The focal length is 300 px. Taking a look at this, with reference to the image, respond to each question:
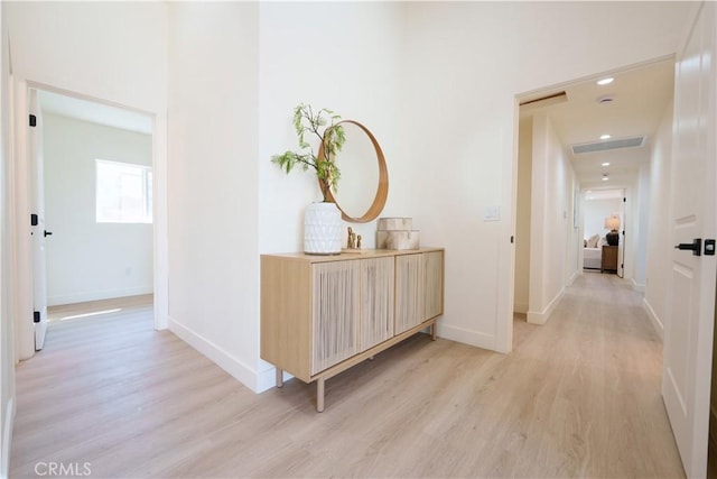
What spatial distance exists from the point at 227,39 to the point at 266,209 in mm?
1192

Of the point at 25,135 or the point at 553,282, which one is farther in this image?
the point at 553,282

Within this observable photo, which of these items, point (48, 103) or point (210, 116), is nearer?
point (210, 116)

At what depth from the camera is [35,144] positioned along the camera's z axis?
2.25 metres

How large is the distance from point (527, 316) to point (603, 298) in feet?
6.47

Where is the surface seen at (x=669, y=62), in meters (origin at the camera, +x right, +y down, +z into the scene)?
(1.87, -1.06, 1.82)

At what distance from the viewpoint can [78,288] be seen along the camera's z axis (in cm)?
387

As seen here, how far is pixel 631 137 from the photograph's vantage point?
12.5ft

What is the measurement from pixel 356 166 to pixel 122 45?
2196 millimetres

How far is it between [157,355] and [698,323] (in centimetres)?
298

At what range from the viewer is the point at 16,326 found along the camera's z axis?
2096 millimetres

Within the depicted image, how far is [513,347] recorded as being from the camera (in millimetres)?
2469

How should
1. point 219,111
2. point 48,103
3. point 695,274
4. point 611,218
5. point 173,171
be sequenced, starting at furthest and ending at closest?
1. point 611,218
2. point 48,103
3. point 173,171
4. point 219,111
5. point 695,274

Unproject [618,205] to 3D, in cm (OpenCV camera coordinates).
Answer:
(891, -115, 1034)

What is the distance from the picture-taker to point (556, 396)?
1.73m

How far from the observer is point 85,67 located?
7.71 feet

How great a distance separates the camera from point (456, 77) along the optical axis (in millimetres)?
2568

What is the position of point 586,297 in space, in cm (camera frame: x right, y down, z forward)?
(332, 85, 441)

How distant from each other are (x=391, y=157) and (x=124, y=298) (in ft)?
13.1

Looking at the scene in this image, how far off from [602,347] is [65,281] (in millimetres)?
5810

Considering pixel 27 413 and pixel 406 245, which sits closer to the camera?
pixel 27 413

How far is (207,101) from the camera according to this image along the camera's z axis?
85.6 inches

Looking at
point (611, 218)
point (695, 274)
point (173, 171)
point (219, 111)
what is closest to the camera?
point (695, 274)
